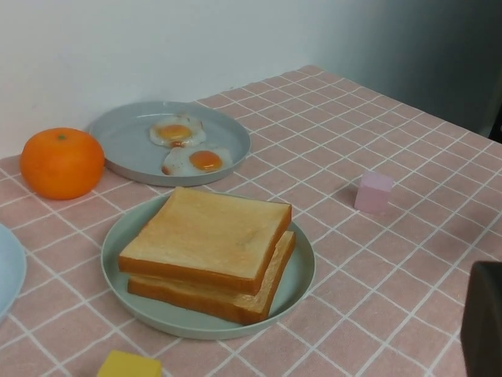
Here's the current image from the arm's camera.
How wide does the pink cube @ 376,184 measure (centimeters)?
About 3.5 centimeters, judging by the image.

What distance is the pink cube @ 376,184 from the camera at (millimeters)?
About 647 millimeters from the camera.

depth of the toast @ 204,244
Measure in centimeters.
Its depth is about 49.4 centimeters.

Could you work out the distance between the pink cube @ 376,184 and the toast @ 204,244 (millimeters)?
I'd say 238 millimeters.

